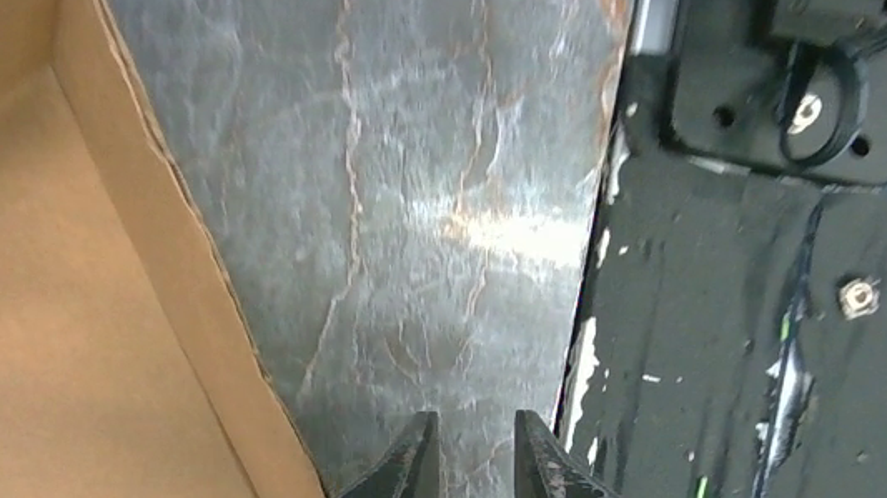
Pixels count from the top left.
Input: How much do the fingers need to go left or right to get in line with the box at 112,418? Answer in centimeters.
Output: My estimate is 9.8 cm to the left.
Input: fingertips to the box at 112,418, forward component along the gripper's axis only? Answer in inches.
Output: It's 0.7 in.
